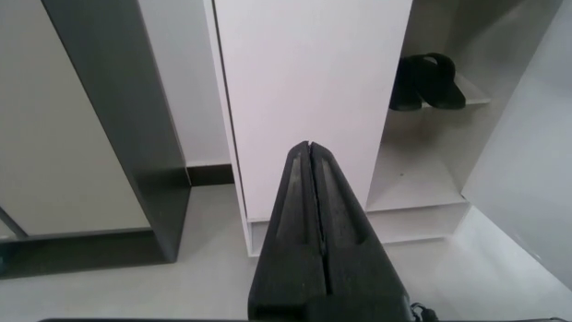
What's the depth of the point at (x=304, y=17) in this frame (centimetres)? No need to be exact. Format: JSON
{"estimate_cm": 39}
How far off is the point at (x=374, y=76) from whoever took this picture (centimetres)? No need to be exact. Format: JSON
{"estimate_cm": 45}
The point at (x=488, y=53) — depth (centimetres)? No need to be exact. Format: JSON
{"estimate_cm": 59}
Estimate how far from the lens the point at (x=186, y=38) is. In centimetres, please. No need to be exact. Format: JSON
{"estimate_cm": 67}
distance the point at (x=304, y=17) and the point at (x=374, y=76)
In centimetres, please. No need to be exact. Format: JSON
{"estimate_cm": 14}
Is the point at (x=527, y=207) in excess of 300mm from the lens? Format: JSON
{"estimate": true}
